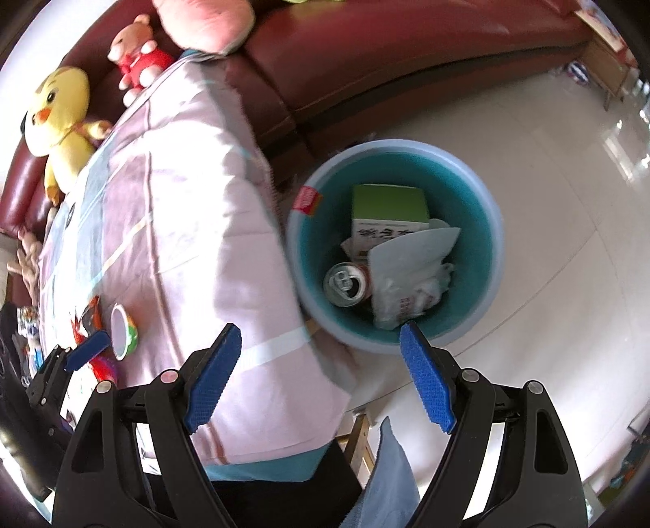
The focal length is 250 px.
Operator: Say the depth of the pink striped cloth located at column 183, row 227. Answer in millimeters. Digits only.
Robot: 235
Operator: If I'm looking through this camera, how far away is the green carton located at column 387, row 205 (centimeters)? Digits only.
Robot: 30
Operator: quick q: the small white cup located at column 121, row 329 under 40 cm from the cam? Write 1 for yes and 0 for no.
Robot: 1
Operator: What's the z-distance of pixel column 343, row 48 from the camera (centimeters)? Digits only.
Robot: 37
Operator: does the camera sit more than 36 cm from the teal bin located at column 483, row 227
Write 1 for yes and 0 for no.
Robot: 0
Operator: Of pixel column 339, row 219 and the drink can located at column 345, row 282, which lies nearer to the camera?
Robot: drink can located at column 345, row 282
